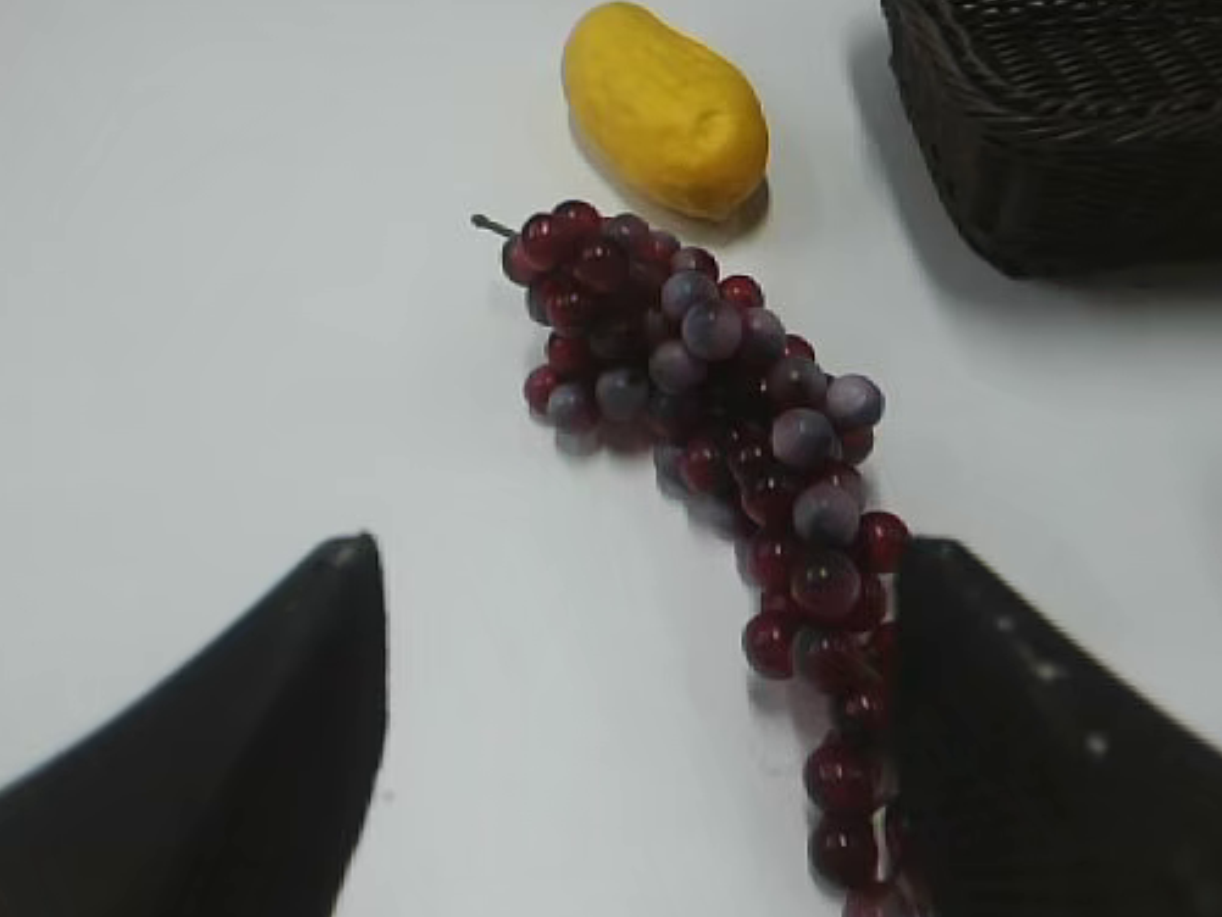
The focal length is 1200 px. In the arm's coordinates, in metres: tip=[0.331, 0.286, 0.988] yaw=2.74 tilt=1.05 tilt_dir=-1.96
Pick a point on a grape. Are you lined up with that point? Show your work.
Grape: at (720, 415)
Going straight down, the gripper lands: below the image
Gap right in the image ≈ 0.029 m
Gap up in the image ≈ 0.163 m
Image right, in the arm's axes = (cos(yaw), sin(yaw)) = (cos(2.74), sin(2.74)) = (-0.920, 0.391)
Image up, in the arm's axes = (-sin(yaw), cos(yaw)) = (-0.391, -0.920)
Move = gap right × image right + gap up × image up = 0.029 × (-0.920, 0.391) + 0.163 × (-0.391, -0.920) = (-0.090, -0.139) m
New position = tip + move = (0.331, 0.286) + (-0.090, -0.139) = (0.241, 0.147) m
Length of the move = √((-0.090)² + (-0.139)²) = 0.166 m
Lined up (within 0.02 m)? 0.166 ≥ 0.02, so no
